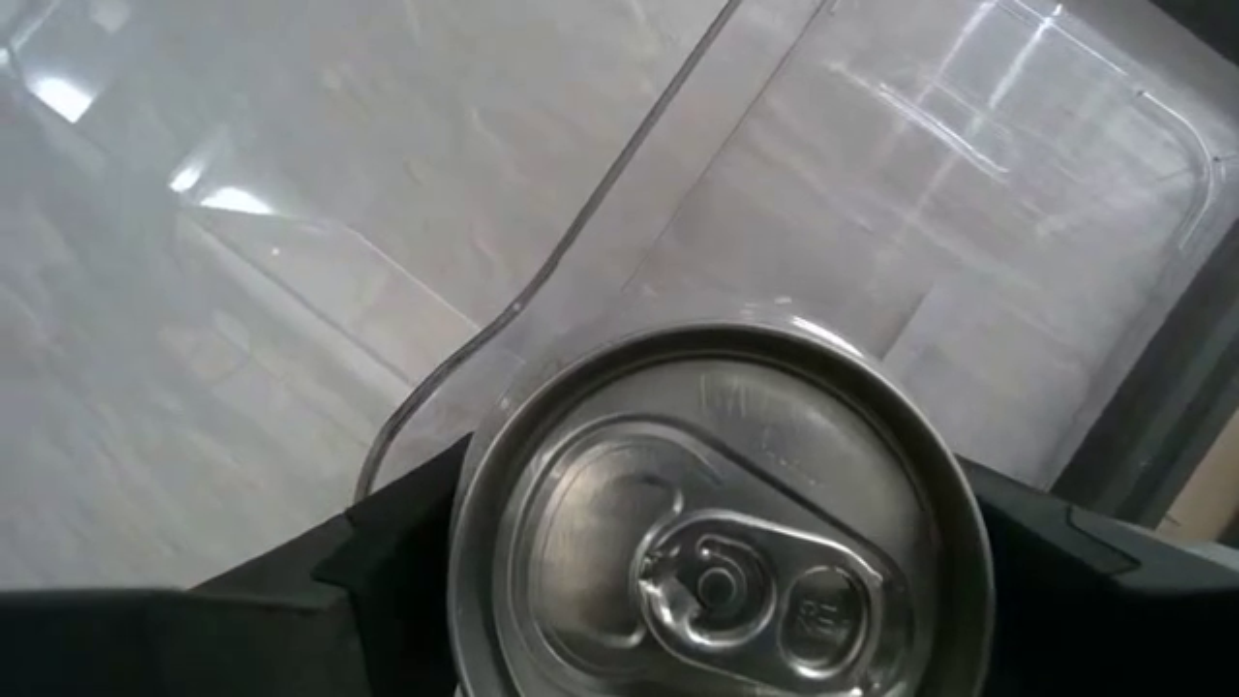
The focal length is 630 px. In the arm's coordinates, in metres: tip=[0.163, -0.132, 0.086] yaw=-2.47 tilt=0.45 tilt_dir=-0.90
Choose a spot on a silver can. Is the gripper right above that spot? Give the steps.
Silver can: at (721, 543)
Going straight down, the gripper lands at: (692, 454)
Error right in the image: about 0.000 m
Error up in the image: about -0.008 m
Image right, in the arm's axes = (cos(yaw), sin(yaw)) = (cos(-2.47), sin(-2.47)) = (-0.783, -0.622)
Image up, in the arm's axes = (-sin(yaw), cos(yaw)) = (0.622, -0.783)
Move = error right * image right + error up * image up = 0.000 * (-0.783, -0.622) + (-0.008) * (0.622, -0.783) = (-0.005, 0.006) m
Target = tip + move = (0.163, -0.132) + (-0.005, 0.006) = (0.158, -0.126) m
Length of the move = sqrt((-0.005)^2 + 0.006^2) = 0.008 m
Lined up (within 0.02 m)? 0.008 < 0.02, so yes
